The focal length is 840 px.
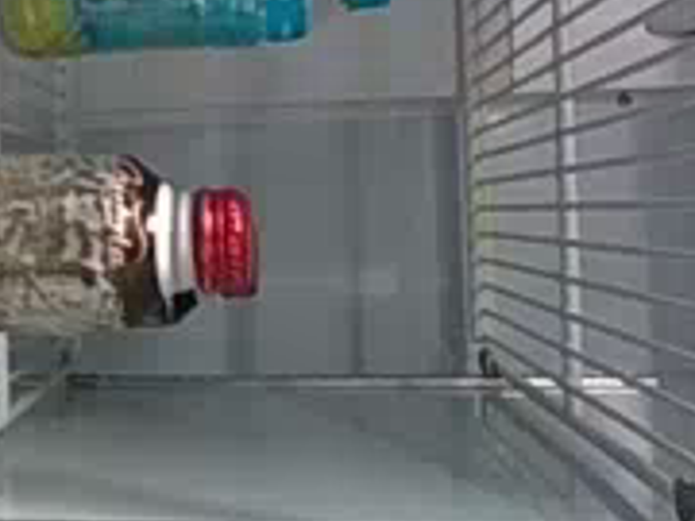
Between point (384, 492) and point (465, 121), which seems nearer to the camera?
point (384, 492)

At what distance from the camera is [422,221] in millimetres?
607

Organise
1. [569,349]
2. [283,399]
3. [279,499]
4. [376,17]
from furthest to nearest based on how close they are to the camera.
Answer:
[376,17], [283,399], [569,349], [279,499]

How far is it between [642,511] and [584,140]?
12.76 inches

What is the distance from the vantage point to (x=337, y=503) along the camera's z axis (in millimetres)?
336

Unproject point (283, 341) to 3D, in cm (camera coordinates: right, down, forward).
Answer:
(-4.7, 5.8, 60.7)

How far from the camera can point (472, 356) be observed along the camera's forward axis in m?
0.595

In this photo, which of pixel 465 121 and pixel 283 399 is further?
pixel 465 121

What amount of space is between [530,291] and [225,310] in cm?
20.6

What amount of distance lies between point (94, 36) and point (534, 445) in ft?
0.996

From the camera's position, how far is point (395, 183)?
1.983 feet

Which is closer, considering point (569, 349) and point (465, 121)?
point (569, 349)

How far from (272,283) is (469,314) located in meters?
0.135

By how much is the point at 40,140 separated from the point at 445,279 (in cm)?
29.8

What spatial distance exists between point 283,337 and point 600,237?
0.226m

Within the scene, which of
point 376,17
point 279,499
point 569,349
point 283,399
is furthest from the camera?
point 376,17

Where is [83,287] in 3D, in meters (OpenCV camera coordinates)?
(-0.090, 0.010, 0.277)

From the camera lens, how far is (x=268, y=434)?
44.2cm

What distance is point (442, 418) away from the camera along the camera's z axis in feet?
1.605

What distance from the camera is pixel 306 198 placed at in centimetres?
60.0

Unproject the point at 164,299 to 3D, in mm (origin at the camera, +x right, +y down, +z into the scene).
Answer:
(-65, 14, 293)

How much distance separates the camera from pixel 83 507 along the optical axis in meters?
0.315

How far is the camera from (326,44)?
0.581 m
